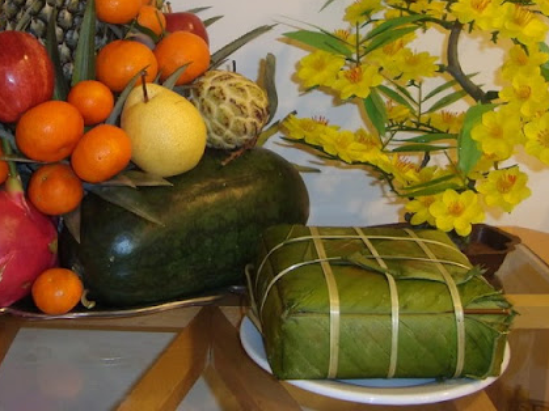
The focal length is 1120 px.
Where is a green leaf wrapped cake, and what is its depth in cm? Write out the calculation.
Pixel: (374, 306)
Endpoints: (248, 285), (507, 325)
Apparent span = √((507 - 248)² + (325 - 285)²) = 262 px
Actual span ≈ 20.4 cm
Depth = focal length × actual span / apparent span = 1120 × 20.4 / 262 = 87.2 cm
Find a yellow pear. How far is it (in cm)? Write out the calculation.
Pixel: (163, 130)
Endpoints: (138, 87), (186, 170)
Apparent span = √((186 - 138)² + (170 - 87)²) = 96 px
Actual span ≈ 8.6 cm
Depth = focal length × actual span / apparent span = 1120 × 8.6 / 96 = 100.3 cm
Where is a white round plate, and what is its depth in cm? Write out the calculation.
Pixel: (374, 385)
Endpoints: (248, 354), (492, 382)
Apparent span = √((492 - 248)² + (382 - 354)²) = 246 px
Actual span ≈ 19.0 cm
Depth = focal length × actual span / apparent span = 1120 × 19.0 / 246 = 86.5 cm
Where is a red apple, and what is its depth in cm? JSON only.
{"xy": [9, 75], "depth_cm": 96.5}
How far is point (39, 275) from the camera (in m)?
0.97
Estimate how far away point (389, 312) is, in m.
0.86
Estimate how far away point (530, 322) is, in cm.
100.5
